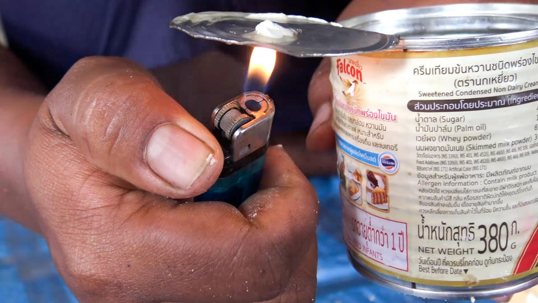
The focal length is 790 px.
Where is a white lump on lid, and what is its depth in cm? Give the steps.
Pixel: (273, 30)
Endpoints: (255, 27), (296, 33)
Size in the image = sqrt((296 - 255)^2 + (33 - 27)^2) = 41 px
True size: about 1.3 cm
Depth = focal length * true size / size in the image = 790 * 1.3 / 41 = 25.0 cm
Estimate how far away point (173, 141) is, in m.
0.256
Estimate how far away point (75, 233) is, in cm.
27.5
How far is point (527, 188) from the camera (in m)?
0.272
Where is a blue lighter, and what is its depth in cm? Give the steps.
Pixel: (241, 146)
Endpoints: (229, 202), (251, 92)
Size in the image = sqrt((251 - 229)^2 + (202 - 92)^2) = 112 px
True size: about 3.7 cm
Depth = focal length * true size / size in the image = 790 * 3.7 / 112 = 26.1 cm
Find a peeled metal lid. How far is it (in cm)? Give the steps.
Pixel: (282, 33)
Endpoints: (171, 22), (397, 44)
Size in the image = sqrt((397 - 171)^2 + (44 - 22)^2) = 227 px
True size: about 7.0 cm
Depth = focal length * true size / size in the image = 790 * 7.0 / 227 = 24.4 cm
